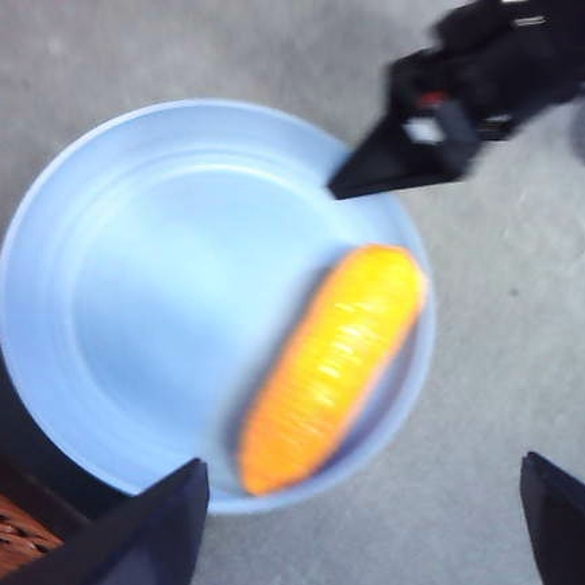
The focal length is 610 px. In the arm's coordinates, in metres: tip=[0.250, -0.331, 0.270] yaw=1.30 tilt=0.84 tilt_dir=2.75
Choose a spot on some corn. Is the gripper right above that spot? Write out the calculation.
Corn: pixel (364, 310)
Going straight down, the gripper lands at: (312, 581)
Offset right in the picture ≈ 0.019 m
Offset up in the picture ≈ 0.129 m
Picture right, in the arm's axes = (cos(yaw), sin(yaw)) = (cos(1.30), sin(1.30)) = (0.267, 0.964)
Picture up, in the arm's axes = (-sin(yaw), cos(yaw)) = (-0.964, 0.267)
Move = offset right × picture right + offset up × picture up = 0.019 × (0.267, 0.964) + 0.129 × (-0.964, 0.267) = (-0.119, 0.053) m
Target = tip + move = (0.250, -0.331) + (-0.119, 0.053) = (0.131, -0.278) m
Distance to move = √((-0.119)² + 0.053²) = 0.130 m
Lined up (within 0.02 m)? 0.130 ≥ 0.02, so no
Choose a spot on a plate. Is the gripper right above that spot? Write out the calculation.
Plate: pixel (169, 249)
Going straight down, the gripper lands at: (312, 581)
Offset right in the picture ≈ -0.091 m
Offset up in the picture ≈ 0.170 m
Picture right, in the arm's axes = (cos(yaw), sin(yaw)) = (cos(1.30), sin(1.30)) = (0.267, 0.964)
Picture up, in the arm's axes = (-sin(yaw), cos(yaw)) = (-0.964, 0.267)
Move = offset right × picture right + offset up × picture up = -0.091 × (0.267, 0.964) + 0.170 × (-0.964, 0.267) = (-0.188, -0.042) m
Target = tip + move = (0.250, -0.331) + (-0.188, -0.042) = (0.062, -0.373) m
Distance to move = √((-0.188)² + (-0.042)²) = 0.193 m
Lined up (within 0.02 m)? 0.193 ≥ 0.02, so no
